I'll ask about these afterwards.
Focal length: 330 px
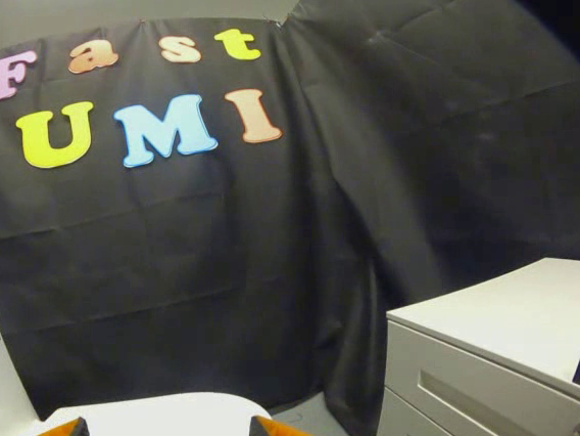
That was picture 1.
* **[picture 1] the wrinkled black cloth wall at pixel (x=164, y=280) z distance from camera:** 99.2 centimetres
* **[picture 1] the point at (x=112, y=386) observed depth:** 82.4 centimetres
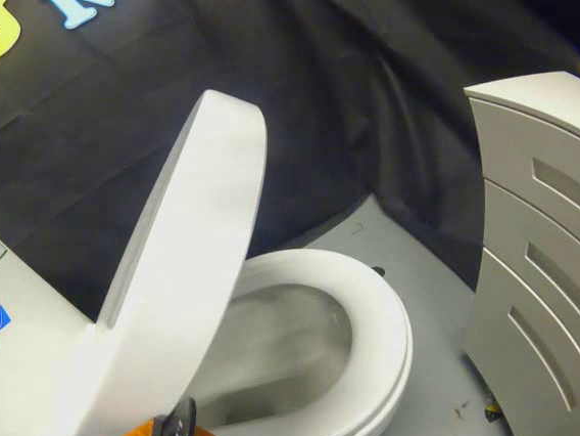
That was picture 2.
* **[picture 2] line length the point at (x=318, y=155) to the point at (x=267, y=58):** 37.8 centimetres
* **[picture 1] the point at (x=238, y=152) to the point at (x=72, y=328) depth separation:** 37.2 centimetres
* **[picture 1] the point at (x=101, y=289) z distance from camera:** 91.2 centimetres
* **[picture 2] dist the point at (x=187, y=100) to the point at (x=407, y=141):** 65.3 centimetres
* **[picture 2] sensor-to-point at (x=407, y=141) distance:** 97.0 centimetres
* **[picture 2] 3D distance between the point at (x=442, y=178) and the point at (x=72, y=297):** 123.3 centimetres
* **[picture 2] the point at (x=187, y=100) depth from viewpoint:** 87.9 centimetres
